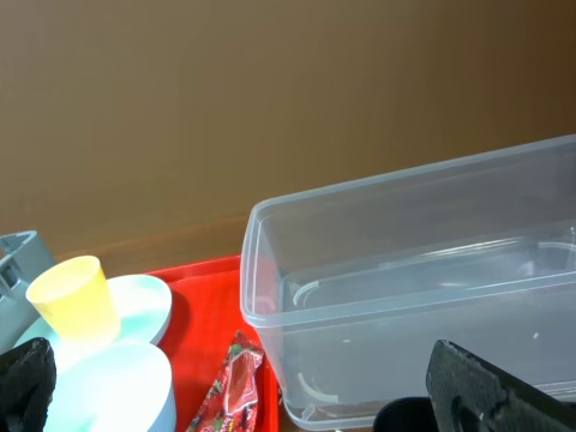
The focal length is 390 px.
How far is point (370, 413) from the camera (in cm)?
26.8
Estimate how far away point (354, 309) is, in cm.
23.4
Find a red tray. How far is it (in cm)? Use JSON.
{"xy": [205, 317], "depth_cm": 41.8}
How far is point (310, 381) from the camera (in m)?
0.277
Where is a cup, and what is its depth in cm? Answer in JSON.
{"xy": [67, 294], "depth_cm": 36.2}
